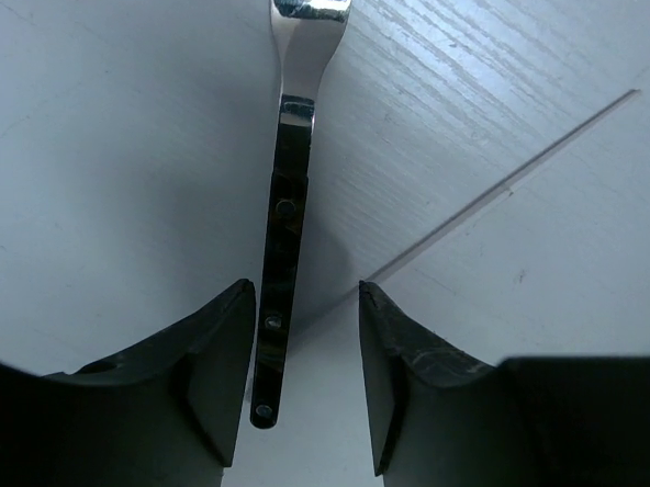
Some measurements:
Q: For the point at 291,419 and the hair-thin white chopstick @ 505,183, which is farther from the camera?
A: the point at 291,419
Q: how far away is the fork @ 289,194 from the point at 518,112
[mm]
A: 81 mm
Q: Determine the distance from the point at 291,419 to the hair-thin white chopstick @ 505,183. [mm]
A: 141 mm
Q: What depth does the camera see the fork @ 289,194 at (mm)?
A: 144 mm
Q: How far is the point at 160,100 located from the point at 152,134 (mm)?
A: 12 mm
